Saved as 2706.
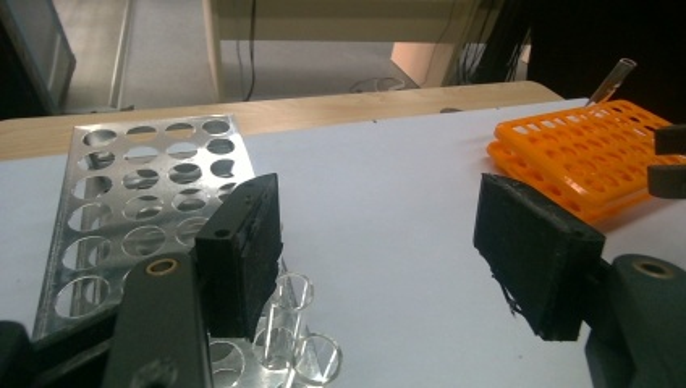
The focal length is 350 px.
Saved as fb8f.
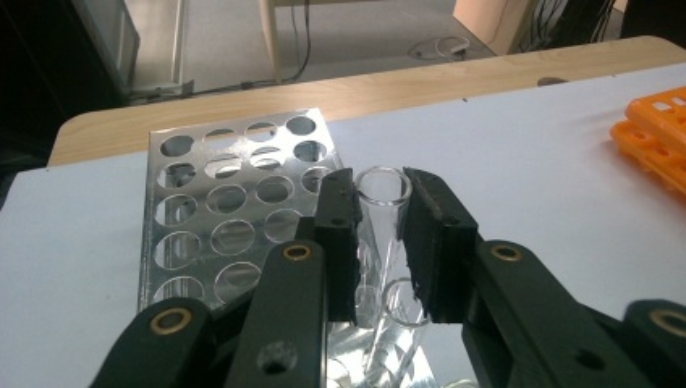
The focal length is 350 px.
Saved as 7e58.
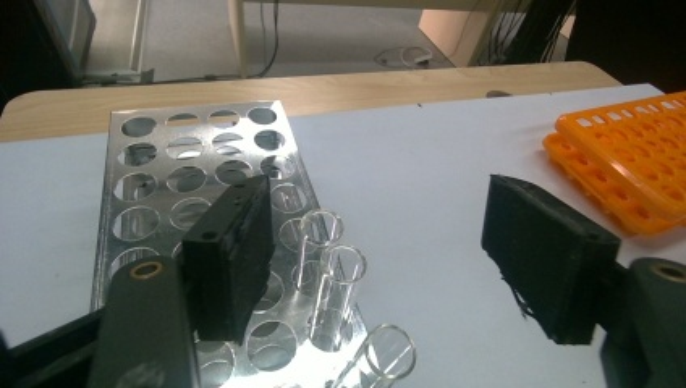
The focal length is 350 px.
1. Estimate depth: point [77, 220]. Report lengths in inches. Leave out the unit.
9.4
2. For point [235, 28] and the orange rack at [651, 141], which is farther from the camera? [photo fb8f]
point [235, 28]
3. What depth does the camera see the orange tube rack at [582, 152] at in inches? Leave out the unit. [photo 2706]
13.5
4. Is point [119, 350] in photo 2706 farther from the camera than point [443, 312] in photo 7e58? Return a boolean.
false
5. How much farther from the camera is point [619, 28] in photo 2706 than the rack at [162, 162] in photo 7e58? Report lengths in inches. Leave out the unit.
32.8
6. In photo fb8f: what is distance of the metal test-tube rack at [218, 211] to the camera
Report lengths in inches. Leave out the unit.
6.6
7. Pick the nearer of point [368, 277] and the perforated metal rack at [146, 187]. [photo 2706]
perforated metal rack at [146, 187]
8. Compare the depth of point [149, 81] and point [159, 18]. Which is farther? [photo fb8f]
point [159, 18]
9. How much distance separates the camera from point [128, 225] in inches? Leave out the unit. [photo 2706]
6.9
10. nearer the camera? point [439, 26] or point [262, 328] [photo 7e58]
point [262, 328]
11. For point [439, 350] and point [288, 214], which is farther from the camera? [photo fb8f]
point [439, 350]
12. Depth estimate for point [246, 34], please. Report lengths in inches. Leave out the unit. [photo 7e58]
61.0
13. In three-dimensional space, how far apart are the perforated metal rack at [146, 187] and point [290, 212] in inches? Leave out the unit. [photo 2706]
4.8
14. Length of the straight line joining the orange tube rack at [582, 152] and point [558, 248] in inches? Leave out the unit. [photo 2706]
13.4
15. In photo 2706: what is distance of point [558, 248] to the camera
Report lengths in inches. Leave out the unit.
2.7
